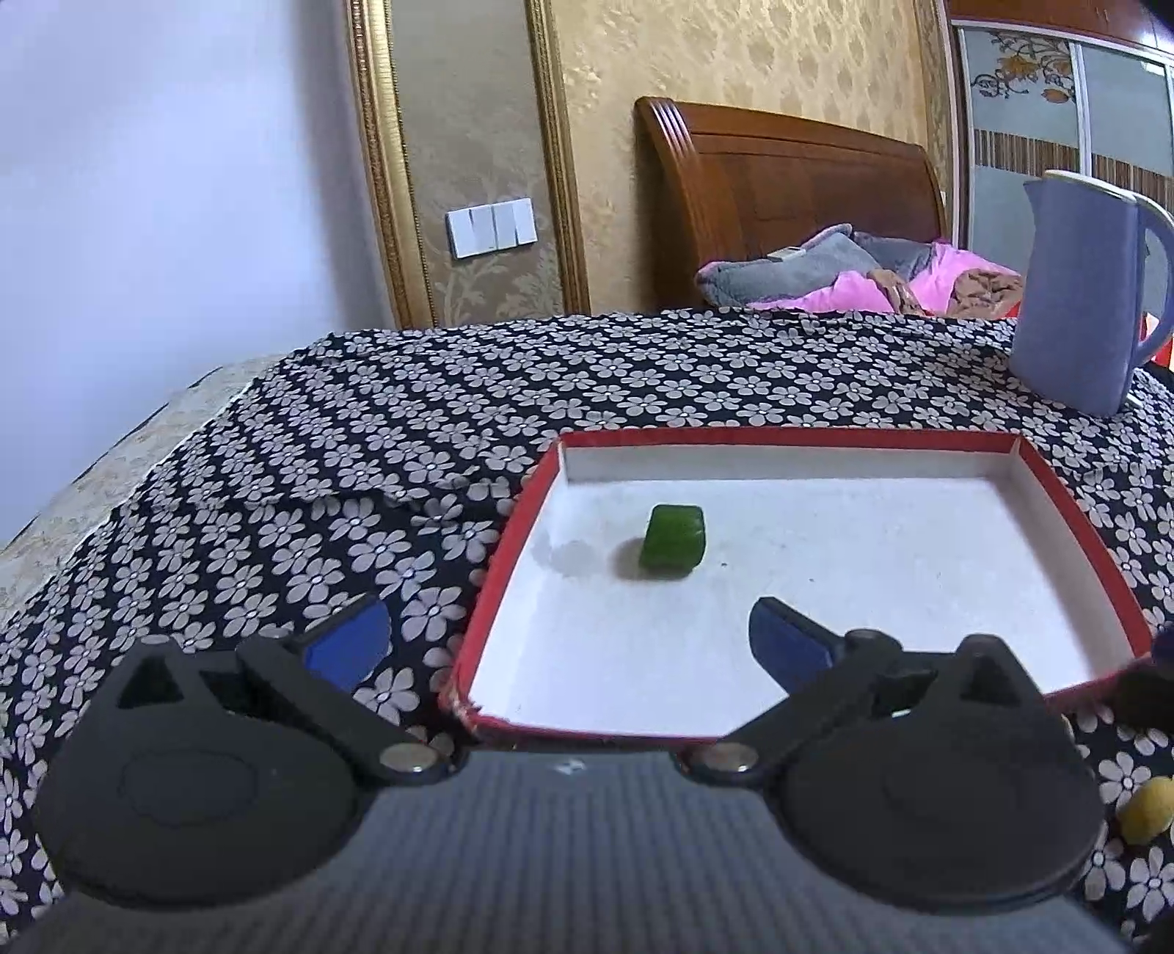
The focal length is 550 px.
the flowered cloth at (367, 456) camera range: 42 centimetres
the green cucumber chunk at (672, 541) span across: 3 centimetres
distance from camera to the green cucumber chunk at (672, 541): 26 centimetres
